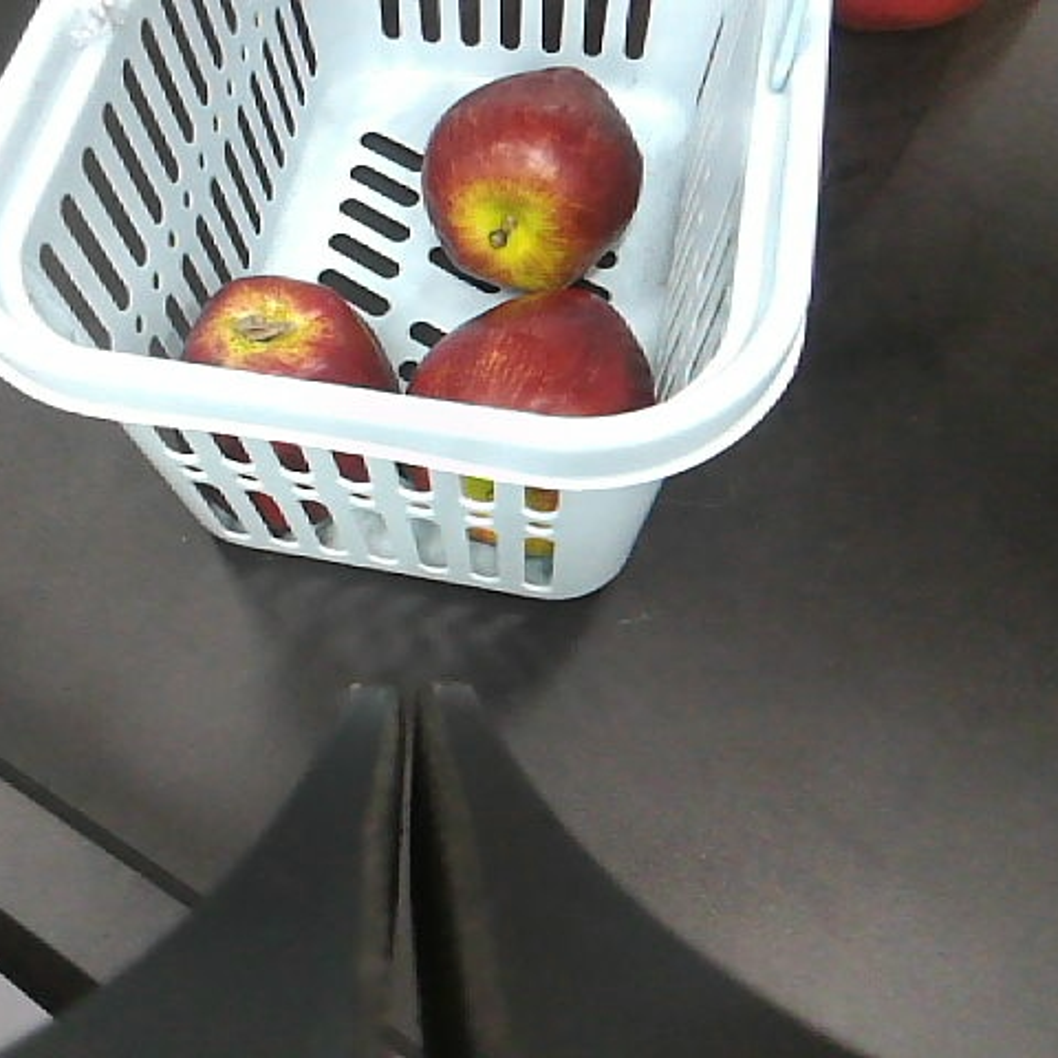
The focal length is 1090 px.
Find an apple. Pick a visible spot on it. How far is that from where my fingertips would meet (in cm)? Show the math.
Where the fingertips would meet: pixel (401, 766), depth: about 12.0 cm
Apple: pixel (534, 166), depth: about 35.0 cm
Forward = object depth - fingertip depth = 35.0 - 12.0 = 23.0 cm
Right of the fingertips: about 4.3 cm
Down from the fingertips: about -13.5 cm
Straight-line distance = sqrt(forward^2 + right^2 + down^2) = sqrt(23.0^2 + 4.3^2 + (-13.5)^2) = 27.0 cm
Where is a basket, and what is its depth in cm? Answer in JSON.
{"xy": [168, 148], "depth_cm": 34.4}
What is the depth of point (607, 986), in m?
0.065
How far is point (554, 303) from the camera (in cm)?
34.6
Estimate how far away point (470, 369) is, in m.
0.326
